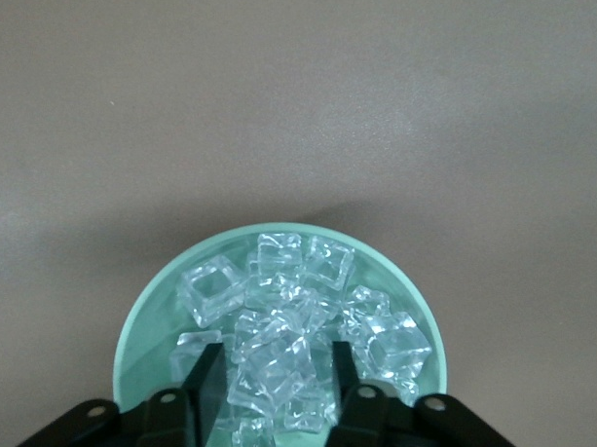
**Compare the depth of the green bowl at (150, 323) and the point at (94, 340). Which is farther?
(A) the point at (94, 340) (B) the green bowl at (150, 323)**
A

**What's the depth of the point at (593, 80) in this frame?
(A) 5.0 centimetres (B) 9.8 centimetres (C) 19.3 centimetres (D) 38.2 centimetres**
C

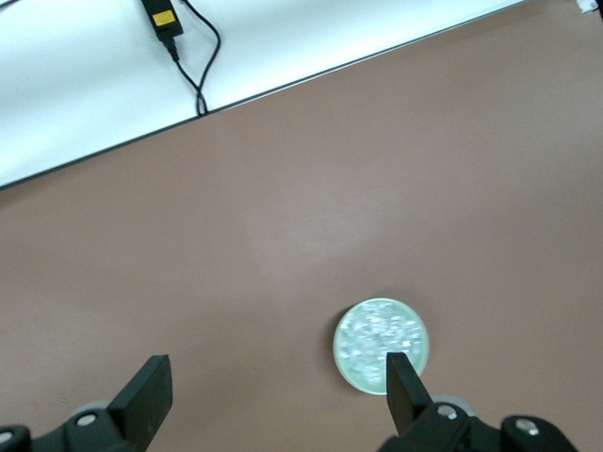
**What's the depth of the point at (72, 112) in this frame?
(A) 57.6 centimetres (B) 39.6 centimetres (C) 83.7 centimetres (D) 121.6 centimetres**
A

